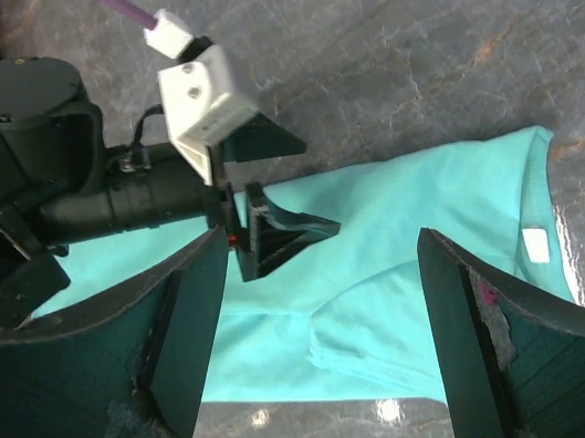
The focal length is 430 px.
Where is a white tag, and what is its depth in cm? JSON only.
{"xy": [534, 236], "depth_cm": 32.9}
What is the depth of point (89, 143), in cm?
24.4
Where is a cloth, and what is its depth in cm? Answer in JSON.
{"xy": [333, 327], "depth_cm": 37.7}
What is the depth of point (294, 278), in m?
0.393
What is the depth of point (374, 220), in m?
0.364
